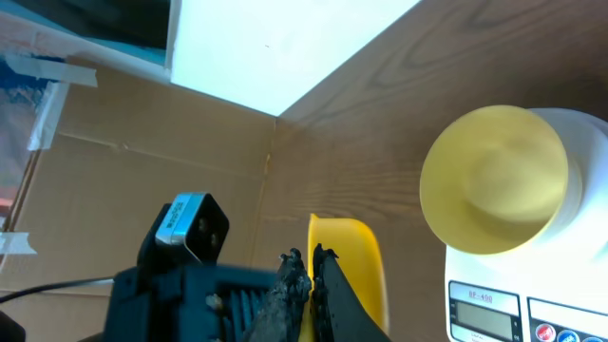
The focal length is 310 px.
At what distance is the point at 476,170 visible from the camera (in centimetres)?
28.9

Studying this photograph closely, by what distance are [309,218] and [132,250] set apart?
0.500 meters

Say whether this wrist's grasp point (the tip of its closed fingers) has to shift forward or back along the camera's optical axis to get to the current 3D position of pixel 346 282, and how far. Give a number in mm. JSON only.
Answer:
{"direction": "back", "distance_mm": 20}

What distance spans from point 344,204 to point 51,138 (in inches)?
29.76

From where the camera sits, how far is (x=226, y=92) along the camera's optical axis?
93.2 centimetres

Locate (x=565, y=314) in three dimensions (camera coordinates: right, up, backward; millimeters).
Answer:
(193, -106, -223)

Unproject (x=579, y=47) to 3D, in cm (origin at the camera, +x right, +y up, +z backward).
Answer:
(24.9, 10.9, -27.4)

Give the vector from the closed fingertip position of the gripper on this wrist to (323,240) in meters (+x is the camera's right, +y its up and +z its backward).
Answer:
(0.009, 0.007, -0.026)

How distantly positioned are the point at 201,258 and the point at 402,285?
28.7cm

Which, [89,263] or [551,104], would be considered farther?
[89,263]

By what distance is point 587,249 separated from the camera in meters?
0.210

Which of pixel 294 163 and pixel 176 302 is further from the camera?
pixel 294 163

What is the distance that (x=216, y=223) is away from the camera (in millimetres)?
221

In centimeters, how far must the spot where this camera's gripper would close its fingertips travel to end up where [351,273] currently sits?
2.3

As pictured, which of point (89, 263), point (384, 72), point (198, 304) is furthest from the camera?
point (89, 263)

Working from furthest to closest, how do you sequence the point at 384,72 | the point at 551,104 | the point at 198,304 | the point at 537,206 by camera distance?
the point at 384,72 > the point at 551,104 > the point at 537,206 > the point at 198,304

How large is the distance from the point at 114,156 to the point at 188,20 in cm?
42.6

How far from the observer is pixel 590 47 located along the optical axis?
0.266m

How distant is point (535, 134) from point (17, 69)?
41.79 inches

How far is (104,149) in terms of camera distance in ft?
2.682

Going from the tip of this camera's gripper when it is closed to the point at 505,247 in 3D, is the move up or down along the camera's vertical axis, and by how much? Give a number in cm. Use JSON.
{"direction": "down", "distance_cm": 2.4}

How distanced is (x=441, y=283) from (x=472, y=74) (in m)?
0.250

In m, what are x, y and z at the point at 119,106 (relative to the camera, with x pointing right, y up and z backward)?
(-0.503, 0.173, -0.848)

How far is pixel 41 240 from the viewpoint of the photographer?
736 millimetres

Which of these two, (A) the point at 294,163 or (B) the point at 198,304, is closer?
(B) the point at 198,304

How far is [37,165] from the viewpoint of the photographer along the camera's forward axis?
753 millimetres

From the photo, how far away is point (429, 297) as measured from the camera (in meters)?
0.351
